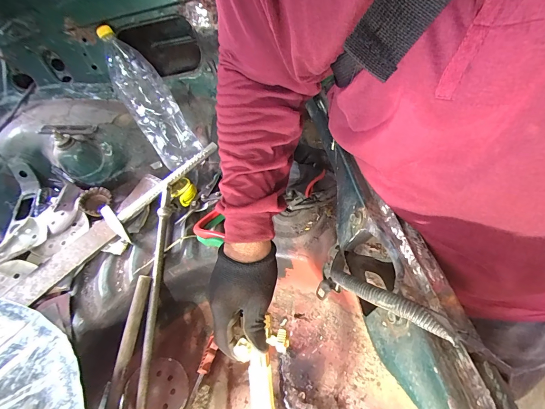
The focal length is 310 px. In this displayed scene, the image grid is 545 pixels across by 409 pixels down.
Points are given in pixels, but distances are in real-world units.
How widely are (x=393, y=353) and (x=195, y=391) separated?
1.424ft

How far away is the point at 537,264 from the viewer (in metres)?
0.266

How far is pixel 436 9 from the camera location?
6.39 inches

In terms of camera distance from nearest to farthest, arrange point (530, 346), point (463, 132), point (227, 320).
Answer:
point (463, 132)
point (227, 320)
point (530, 346)

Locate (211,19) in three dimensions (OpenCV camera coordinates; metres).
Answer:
(-0.132, -0.402, 0.681)

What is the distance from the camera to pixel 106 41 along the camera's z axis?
0.649m

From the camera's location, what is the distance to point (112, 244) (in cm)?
63.6

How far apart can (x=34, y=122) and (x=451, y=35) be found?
32.63 inches

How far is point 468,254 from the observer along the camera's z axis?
0.947 feet

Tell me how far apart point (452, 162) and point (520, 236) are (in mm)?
83

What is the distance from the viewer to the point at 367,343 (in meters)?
0.585

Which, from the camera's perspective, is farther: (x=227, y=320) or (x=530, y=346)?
(x=530, y=346)

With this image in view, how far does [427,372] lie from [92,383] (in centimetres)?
57.4

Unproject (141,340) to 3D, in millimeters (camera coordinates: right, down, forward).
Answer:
(-227, 237, 544)

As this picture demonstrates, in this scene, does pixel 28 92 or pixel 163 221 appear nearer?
pixel 163 221

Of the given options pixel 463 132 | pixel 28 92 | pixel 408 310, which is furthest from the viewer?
pixel 28 92

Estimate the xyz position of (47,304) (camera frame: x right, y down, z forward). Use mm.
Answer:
(-406, 181, 564)

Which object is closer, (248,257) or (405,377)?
(405,377)

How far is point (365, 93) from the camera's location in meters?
0.245

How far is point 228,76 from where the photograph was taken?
1.261 ft

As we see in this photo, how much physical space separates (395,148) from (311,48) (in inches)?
4.06

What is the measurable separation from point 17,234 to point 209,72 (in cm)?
55.1

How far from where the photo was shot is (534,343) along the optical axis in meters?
0.484
